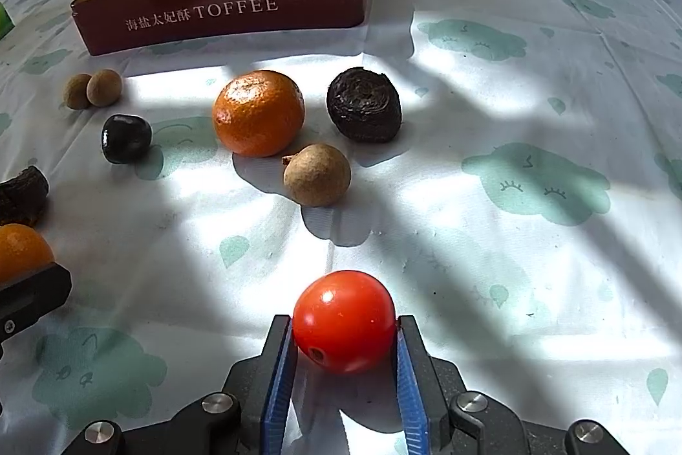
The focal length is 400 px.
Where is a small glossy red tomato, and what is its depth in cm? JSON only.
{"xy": [343, 319], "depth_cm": 10.5}
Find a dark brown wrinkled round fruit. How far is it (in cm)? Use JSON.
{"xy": [364, 109], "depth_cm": 16.7}
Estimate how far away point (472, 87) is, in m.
0.20
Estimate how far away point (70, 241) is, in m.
0.16
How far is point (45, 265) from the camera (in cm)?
12.8
